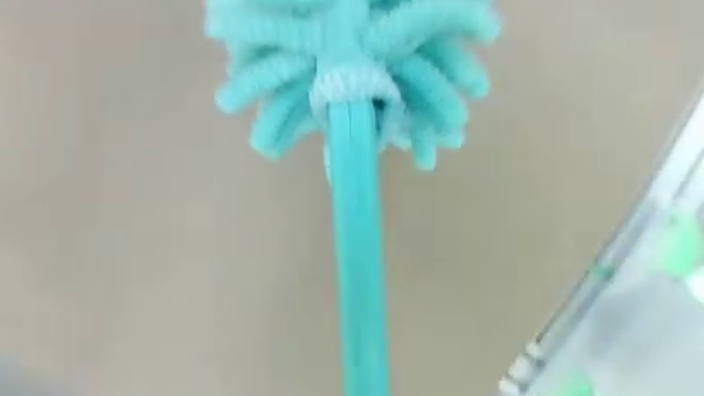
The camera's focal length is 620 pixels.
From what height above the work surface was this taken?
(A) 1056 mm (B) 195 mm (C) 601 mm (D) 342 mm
D
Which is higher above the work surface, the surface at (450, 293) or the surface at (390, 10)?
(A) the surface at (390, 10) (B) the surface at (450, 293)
A
